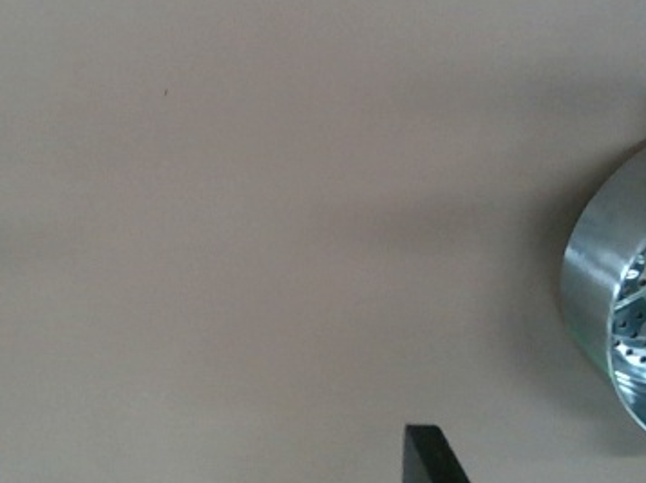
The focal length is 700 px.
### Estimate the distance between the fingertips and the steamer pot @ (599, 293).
392 millimetres.

